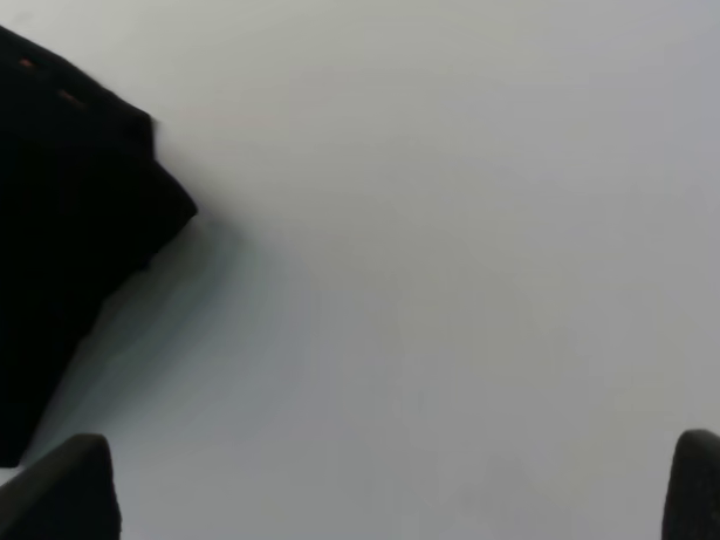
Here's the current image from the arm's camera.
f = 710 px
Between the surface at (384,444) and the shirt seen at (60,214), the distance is 15.9 cm.
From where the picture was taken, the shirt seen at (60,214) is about 28.4 cm away.
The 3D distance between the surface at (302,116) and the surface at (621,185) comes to 13.8 cm.
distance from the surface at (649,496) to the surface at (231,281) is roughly 19.1 cm
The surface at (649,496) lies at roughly 28.1 cm from the camera.
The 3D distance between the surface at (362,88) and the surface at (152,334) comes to 14.1 cm.
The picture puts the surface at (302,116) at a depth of 31.4 cm.
